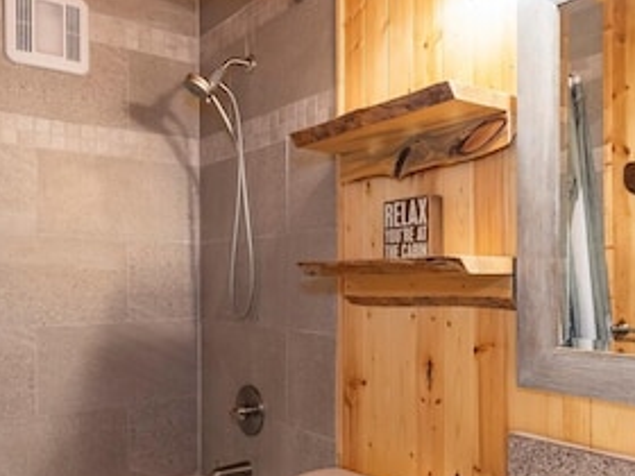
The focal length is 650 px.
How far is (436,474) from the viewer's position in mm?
1482

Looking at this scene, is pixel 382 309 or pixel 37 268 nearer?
pixel 382 309

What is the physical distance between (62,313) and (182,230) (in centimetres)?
54

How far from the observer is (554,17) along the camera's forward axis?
1293 millimetres

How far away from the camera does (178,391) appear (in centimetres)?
242

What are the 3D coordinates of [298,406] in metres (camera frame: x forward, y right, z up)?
(1.94, -0.06, -0.51)

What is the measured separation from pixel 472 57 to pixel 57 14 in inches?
58.4

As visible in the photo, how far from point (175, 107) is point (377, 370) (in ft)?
4.42

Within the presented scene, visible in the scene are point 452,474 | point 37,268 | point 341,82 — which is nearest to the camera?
point 452,474

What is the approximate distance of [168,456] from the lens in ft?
7.80

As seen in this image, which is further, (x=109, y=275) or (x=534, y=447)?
(x=109, y=275)

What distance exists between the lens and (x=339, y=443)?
1.77 metres

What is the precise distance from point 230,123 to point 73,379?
40.4 inches

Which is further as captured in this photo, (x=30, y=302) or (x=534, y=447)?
(x=30, y=302)

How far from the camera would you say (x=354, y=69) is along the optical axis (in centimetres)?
180

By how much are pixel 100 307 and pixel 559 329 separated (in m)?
1.60

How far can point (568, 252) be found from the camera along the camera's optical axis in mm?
1245

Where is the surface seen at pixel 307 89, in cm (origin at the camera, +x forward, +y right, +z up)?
(197, -3, 43)

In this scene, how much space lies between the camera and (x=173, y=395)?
240cm

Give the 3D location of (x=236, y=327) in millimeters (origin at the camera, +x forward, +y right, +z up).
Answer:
(2265, -281, -319)

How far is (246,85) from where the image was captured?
2264 mm

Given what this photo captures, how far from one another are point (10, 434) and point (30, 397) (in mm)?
129

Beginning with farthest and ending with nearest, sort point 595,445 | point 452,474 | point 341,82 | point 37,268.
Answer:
point 37,268 → point 341,82 → point 452,474 → point 595,445
